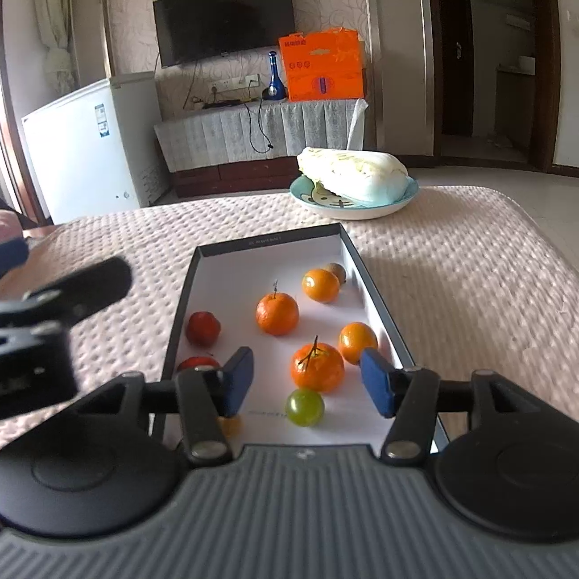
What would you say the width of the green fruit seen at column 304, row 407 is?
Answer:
26 mm.
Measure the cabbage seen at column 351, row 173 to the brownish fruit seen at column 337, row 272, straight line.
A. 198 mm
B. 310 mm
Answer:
A
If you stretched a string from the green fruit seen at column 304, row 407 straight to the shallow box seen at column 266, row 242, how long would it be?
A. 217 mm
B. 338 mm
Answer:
A
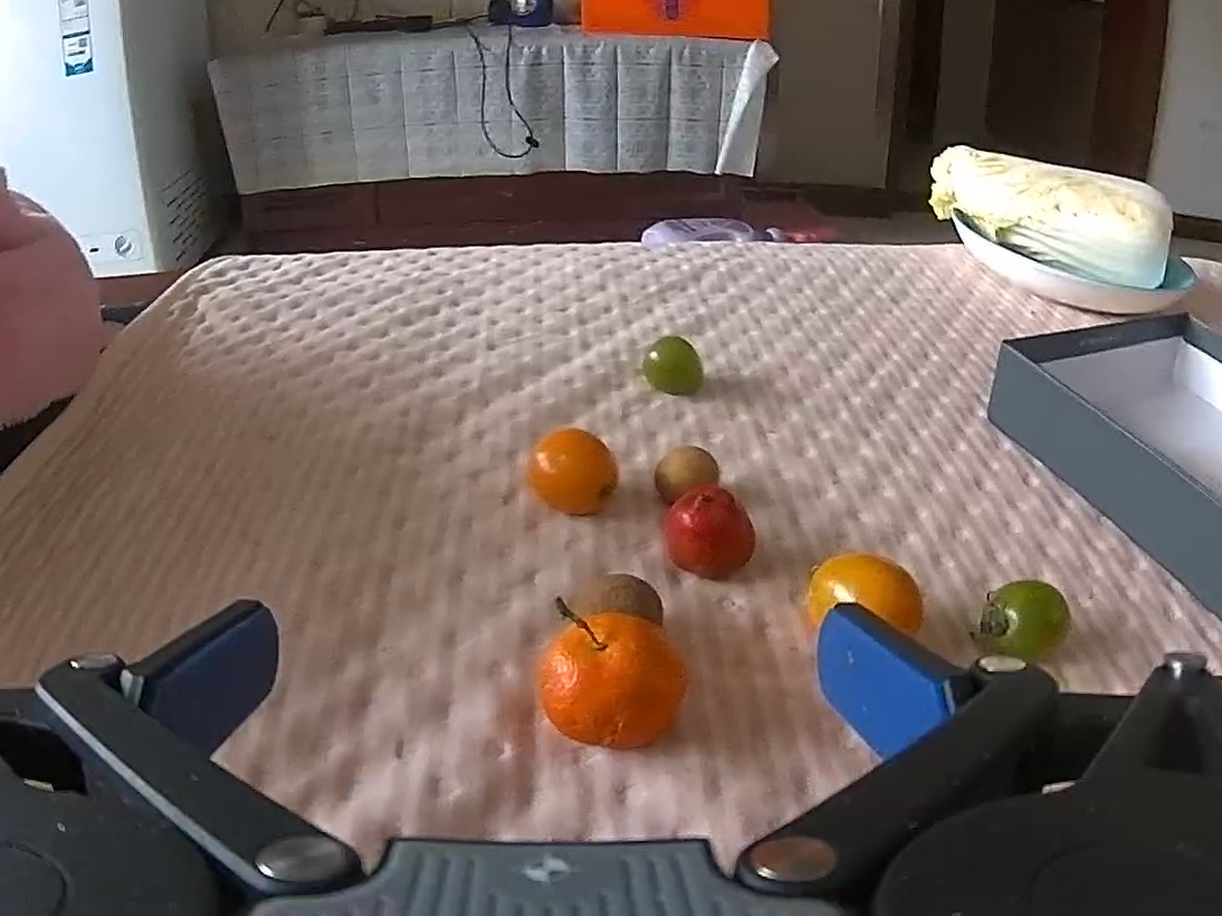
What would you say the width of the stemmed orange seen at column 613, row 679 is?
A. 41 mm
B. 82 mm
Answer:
A
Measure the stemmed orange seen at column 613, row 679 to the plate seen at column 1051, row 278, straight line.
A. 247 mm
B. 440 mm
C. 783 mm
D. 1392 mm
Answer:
B
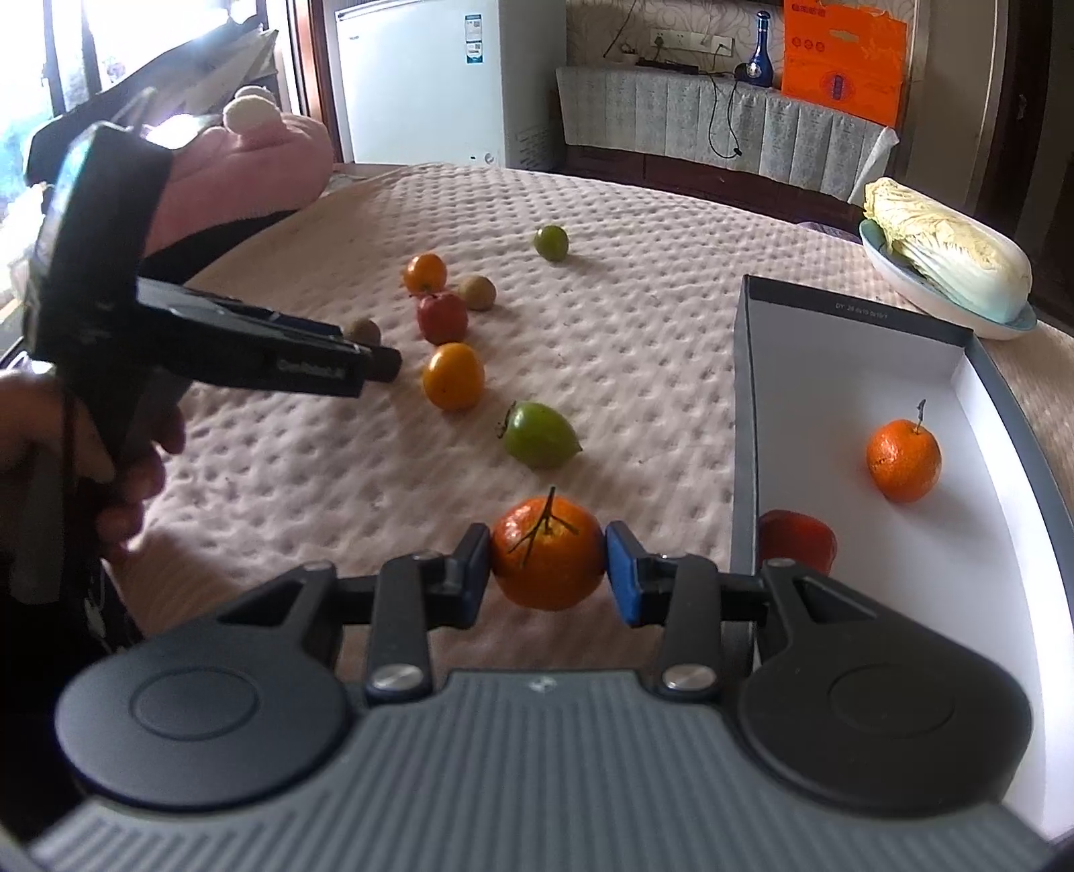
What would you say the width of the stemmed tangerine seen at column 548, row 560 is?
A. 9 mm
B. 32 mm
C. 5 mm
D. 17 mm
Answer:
B
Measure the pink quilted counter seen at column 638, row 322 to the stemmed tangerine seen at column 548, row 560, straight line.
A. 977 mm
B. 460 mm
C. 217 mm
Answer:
C
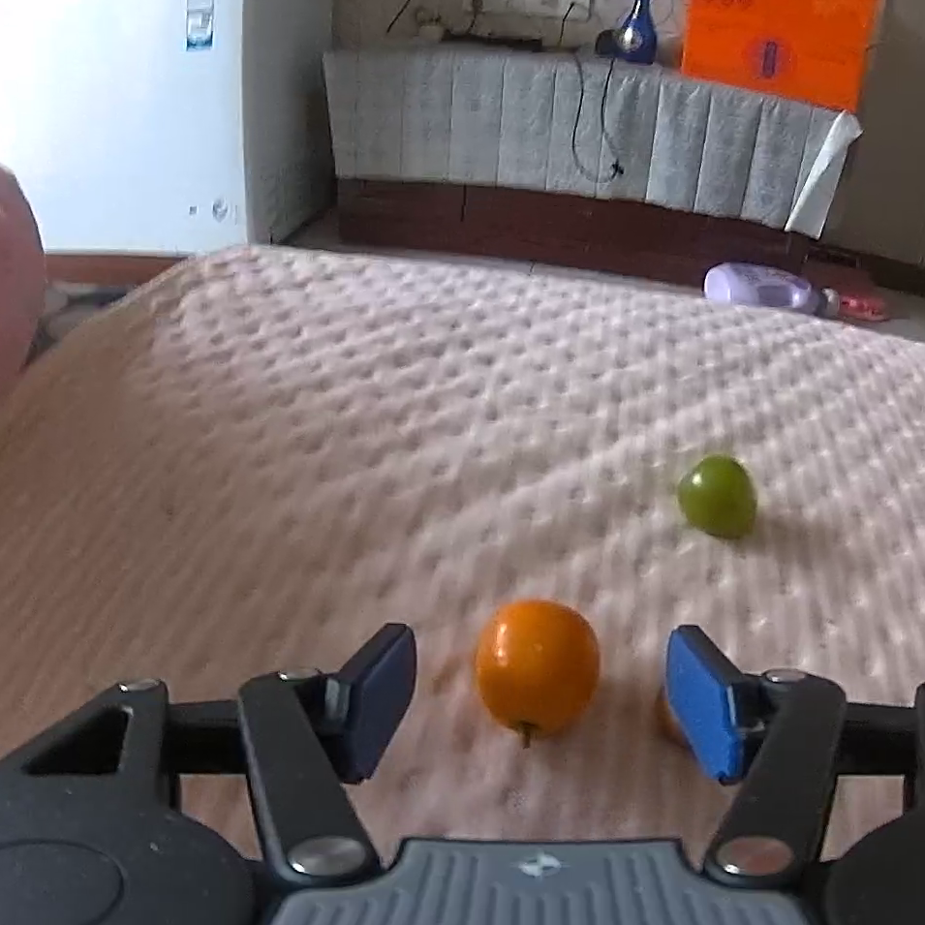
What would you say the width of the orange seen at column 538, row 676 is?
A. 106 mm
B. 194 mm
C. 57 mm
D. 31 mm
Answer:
D
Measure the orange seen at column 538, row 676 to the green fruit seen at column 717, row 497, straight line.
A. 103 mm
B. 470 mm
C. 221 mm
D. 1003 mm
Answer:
A
